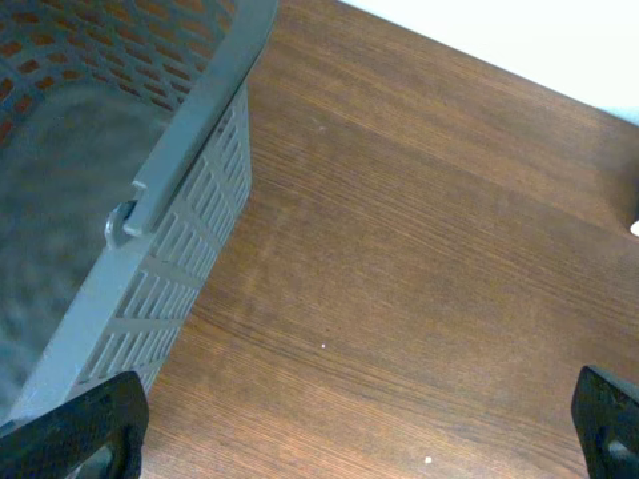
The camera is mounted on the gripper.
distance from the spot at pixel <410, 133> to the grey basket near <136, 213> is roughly 37.3 centimetres
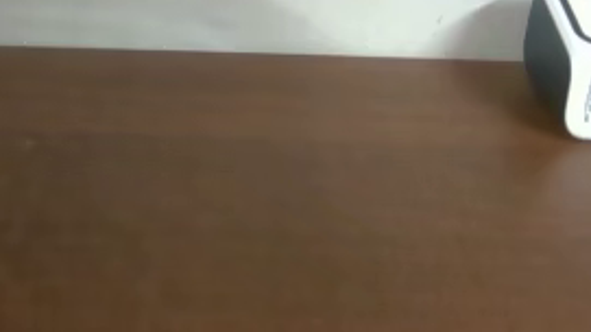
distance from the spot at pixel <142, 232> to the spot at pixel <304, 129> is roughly 16.1 centimetres
